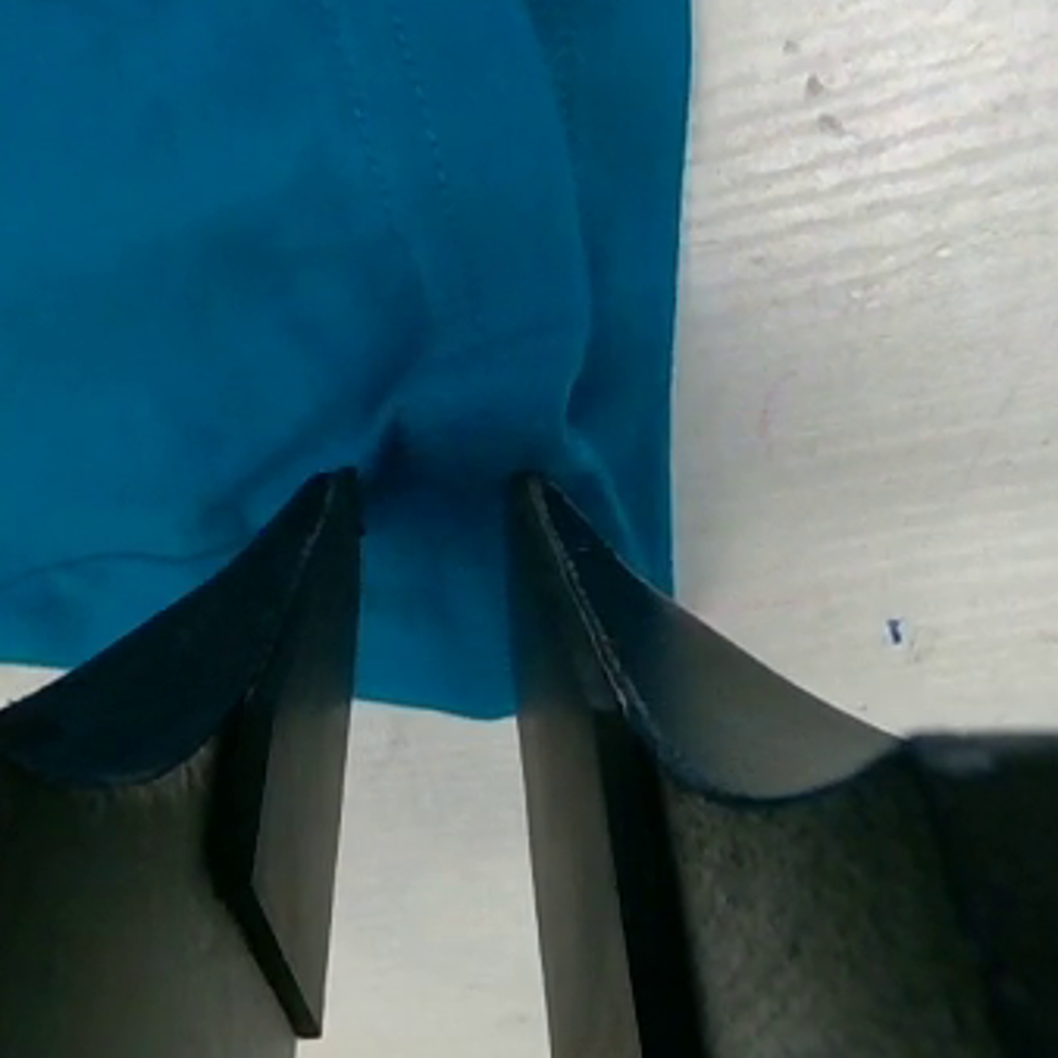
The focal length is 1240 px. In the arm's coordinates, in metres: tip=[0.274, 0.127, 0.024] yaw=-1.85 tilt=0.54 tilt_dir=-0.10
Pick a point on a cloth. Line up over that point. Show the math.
Cloth: at (51, 61)
Where the gripper would land: (436, 477)
Error right in the image ≈ -0.044 m
Error up in the image ≈ 0.052 m
Image right, in the arm's axes = (cos(yaw), sin(yaw)) = (cos(-1.85), sin(-1.85)) = (-0.276, -0.961)
Image up, in the arm's axes = (-sin(yaw), cos(yaw)) = (0.961, -0.276)
Move = error right × image right + error up × image up = -0.044 × (-0.276, -0.961) + 0.052 × (0.961, -0.276) = (0.062, 0.028) m
Goal = tip + move = (0.274, 0.127) + (0.062, 0.028) = (0.336, 0.155) m
Distance to move = √(0.062² + 0.028²) = 0.068 m
Lined up already (within 0.02 m)? 0.068 ≥ 0.02, so no
